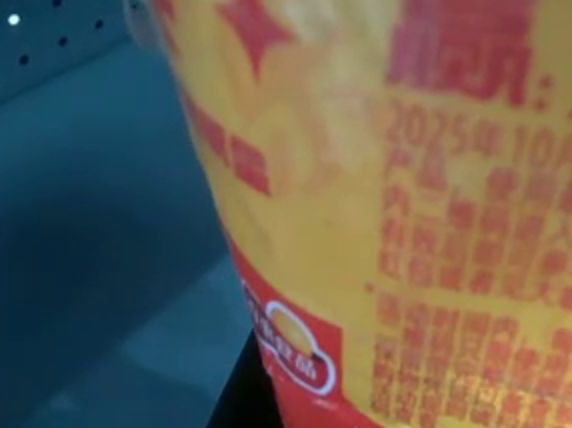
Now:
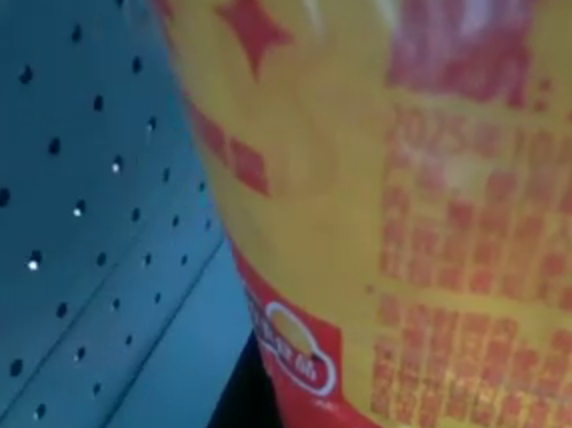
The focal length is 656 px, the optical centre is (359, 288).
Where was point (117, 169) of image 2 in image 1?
out of view
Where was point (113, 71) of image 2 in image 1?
out of view
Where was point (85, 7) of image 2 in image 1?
out of view
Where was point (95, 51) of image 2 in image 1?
out of view
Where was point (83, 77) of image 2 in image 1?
out of view
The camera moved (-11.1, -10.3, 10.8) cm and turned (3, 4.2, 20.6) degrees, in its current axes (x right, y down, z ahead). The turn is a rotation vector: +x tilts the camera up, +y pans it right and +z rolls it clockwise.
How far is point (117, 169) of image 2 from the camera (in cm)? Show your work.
In image 1: out of view, so can't triangulate
Estimated depth ≈ 23.0 cm
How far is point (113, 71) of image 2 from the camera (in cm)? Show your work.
In image 1: out of view, so can't triangulate
Estimated depth ≈ 21.2 cm
